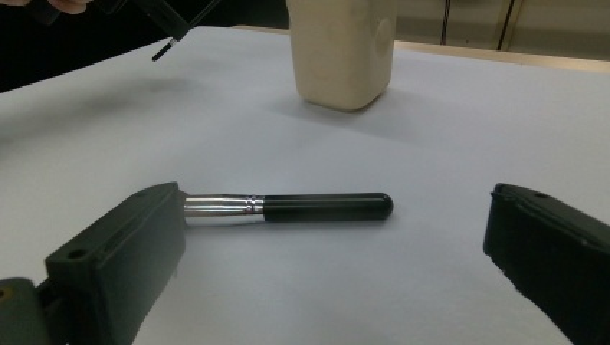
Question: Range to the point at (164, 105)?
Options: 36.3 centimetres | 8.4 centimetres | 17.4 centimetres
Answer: 36.3 centimetres

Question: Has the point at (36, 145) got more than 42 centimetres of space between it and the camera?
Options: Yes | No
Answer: No

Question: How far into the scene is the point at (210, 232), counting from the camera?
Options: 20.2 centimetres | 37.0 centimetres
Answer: 20.2 centimetres

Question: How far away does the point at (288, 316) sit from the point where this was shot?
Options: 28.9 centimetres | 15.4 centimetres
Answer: 15.4 centimetres

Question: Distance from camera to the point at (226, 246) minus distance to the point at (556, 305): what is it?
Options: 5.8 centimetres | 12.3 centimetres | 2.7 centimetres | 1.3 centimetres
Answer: 12.3 centimetres

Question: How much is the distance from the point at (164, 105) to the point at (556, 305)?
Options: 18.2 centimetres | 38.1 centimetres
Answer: 38.1 centimetres

